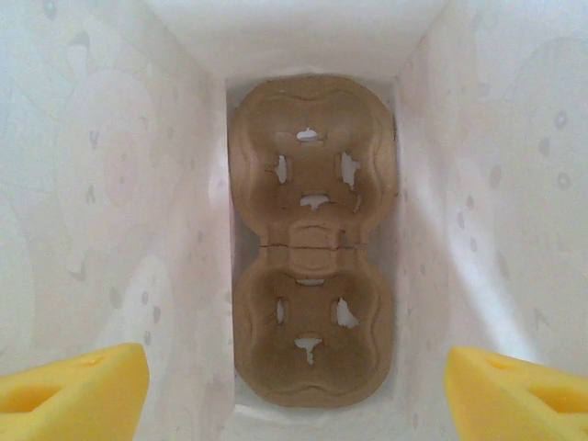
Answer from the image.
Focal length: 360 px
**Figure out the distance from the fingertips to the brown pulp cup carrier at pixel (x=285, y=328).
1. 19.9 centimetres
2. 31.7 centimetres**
1.

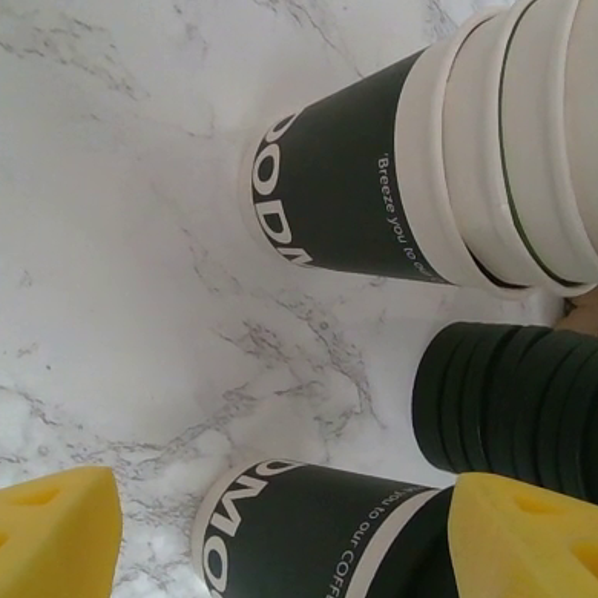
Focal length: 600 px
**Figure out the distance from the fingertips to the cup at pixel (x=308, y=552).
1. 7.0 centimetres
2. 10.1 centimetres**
2.

